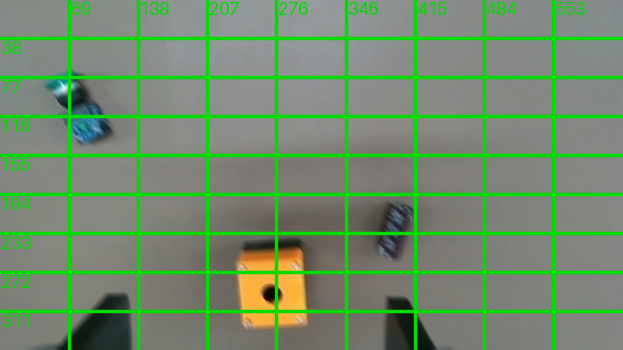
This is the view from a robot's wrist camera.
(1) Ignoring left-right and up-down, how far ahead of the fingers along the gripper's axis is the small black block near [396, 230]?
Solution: 34 cm
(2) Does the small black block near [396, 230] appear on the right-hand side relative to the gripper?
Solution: yes
